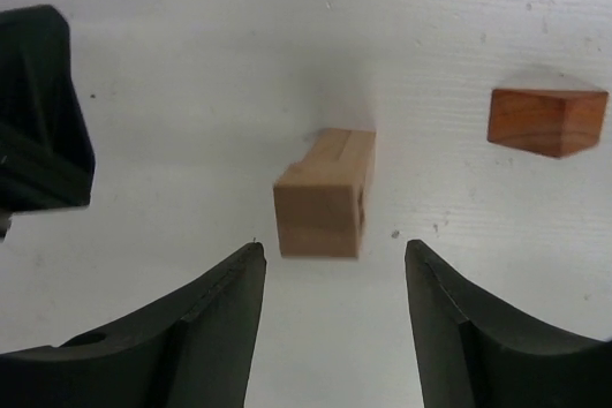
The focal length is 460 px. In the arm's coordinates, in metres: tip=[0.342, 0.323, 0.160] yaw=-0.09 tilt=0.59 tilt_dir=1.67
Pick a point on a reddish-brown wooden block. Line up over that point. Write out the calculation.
Reddish-brown wooden block: pixel (553, 123)
Going straight down, the gripper lands at: (341, 231)
Error right in the image ≈ 0.093 m
Error up in the image ≈ 0.027 m
Image right, in the arm's axes = (cos(yaw), sin(yaw)) = (cos(-0.09), sin(-0.09)) = (0.996, -0.090)
Image up, in the arm's axes = (-sin(yaw), cos(yaw)) = (0.090, 0.996)
Move = error right · image right + error up · image up = 0.093 · (0.996, -0.090) + 0.027 · (0.090, 0.996) = (0.095, 0.019) m
New position = tip + move = (0.342, 0.323) + (0.095, 0.019) = (0.437, 0.342) m
Distance to move = √(0.095² + 0.019²) = 0.097 m
Lined up already (within 0.02 m)? 0.097 ≥ 0.02, so no
